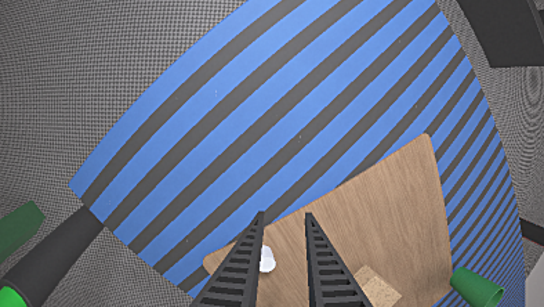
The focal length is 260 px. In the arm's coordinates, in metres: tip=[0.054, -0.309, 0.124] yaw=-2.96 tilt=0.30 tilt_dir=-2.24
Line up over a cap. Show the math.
Cap: at (267, 260)
Going straight down, the gripper lands at: (258, 164)
Offset right in the image ≈ 0.005 m
Offset up in the image ≈ -0.109 m
Image right, in the arm's axes = (cos(yaw), sin(yaw)) = (cos(-2.96), sin(-2.96)) = (-0.984, -0.181)
Image up, in the arm's axes = (-sin(yaw), cos(yaw)) = (0.181, -0.984)
Move = offset right * image right + offset up * image up = 0.005 * (-0.984, -0.181) + (-0.109) * (0.181, -0.984) = (-0.025, 0.106) m
New position = tip + move = (0.054, -0.309) + (-0.025, 0.106) = (0.029, -0.203) m
Distance to move = sqrt((-0.025)^2 + 0.106^2) = 0.109 m
Lined up before the move (within 0.02 m)? 0.109 >= 0.02, so no
